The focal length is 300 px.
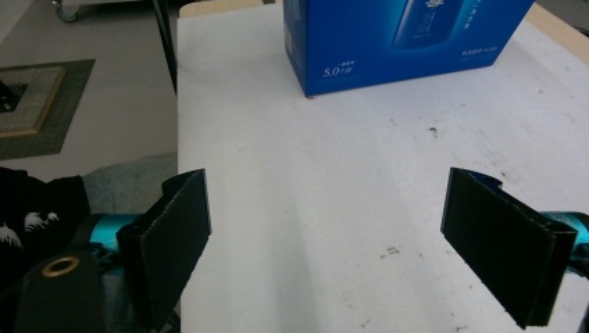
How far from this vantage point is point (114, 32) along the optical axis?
162.5 cm

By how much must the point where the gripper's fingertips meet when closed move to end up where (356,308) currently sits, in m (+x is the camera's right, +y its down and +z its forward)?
(0.036, 0.096, 0.103)

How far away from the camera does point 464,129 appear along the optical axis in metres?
0.318

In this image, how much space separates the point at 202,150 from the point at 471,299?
0.262m

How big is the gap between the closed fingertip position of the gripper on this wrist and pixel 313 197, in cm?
15.9

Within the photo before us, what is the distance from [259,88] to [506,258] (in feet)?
1.052

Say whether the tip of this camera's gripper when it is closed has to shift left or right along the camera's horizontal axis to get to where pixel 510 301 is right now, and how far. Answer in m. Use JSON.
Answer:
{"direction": "right", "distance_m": 0.044}

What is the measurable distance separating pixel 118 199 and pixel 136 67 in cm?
127.8

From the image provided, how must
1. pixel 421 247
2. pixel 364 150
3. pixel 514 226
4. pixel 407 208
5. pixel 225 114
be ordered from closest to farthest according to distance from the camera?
pixel 514 226 < pixel 421 247 < pixel 407 208 < pixel 364 150 < pixel 225 114

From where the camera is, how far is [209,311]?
0.215m

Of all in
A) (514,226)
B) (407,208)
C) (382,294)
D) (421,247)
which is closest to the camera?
(514,226)

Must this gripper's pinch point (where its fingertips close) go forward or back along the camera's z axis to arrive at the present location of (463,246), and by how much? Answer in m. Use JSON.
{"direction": "back", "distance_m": 0.021}

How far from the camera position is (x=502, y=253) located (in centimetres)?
7.6

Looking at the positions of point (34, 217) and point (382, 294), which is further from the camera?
point (34, 217)

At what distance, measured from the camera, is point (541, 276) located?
65 mm

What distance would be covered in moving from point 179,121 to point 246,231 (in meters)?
0.153

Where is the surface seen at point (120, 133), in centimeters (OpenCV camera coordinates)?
(-68.4, -12.5, 118.2)

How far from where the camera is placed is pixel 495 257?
0.078 m

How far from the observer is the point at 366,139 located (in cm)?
30.9

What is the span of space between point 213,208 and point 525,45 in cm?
46.7

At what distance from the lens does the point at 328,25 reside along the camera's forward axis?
0.922 ft

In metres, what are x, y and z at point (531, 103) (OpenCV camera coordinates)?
(0.271, -0.071, 0.342)

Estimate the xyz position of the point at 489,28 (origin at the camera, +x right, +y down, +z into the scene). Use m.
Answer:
(0.216, -0.152, 0.330)

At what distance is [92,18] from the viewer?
67.35 inches

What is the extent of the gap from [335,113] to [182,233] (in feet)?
0.896

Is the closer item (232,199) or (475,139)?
(232,199)

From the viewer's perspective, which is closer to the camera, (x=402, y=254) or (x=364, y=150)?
(x=402, y=254)
